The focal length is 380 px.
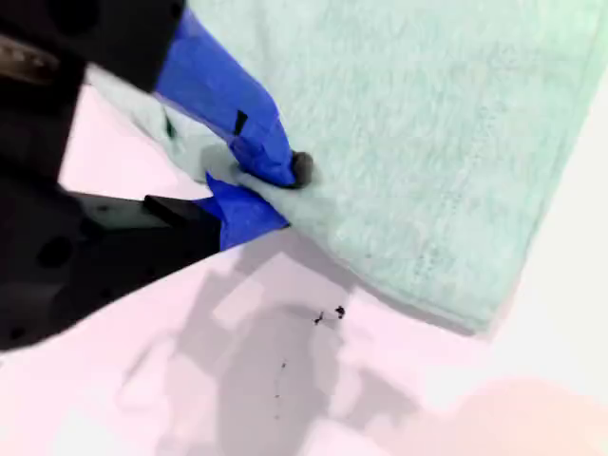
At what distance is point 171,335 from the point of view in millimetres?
154

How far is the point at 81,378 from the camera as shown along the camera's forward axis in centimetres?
16.5

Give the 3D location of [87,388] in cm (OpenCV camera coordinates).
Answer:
(-9.7, 6.8, 16.3)

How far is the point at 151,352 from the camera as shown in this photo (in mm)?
156

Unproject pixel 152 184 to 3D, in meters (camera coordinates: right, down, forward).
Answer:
(-0.067, -0.021, 0.162)

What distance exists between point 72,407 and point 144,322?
0.053 metres

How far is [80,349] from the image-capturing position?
168 mm

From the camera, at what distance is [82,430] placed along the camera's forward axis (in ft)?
0.527

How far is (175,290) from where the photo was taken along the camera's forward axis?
0.516 ft

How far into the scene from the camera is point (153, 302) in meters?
0.159

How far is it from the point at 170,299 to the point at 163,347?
0.064ft

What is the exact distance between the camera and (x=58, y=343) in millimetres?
173

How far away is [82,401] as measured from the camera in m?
0.163

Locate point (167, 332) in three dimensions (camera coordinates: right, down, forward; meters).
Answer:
(-0.058, 0.042, 0.155)

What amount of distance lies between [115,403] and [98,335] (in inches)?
1.18
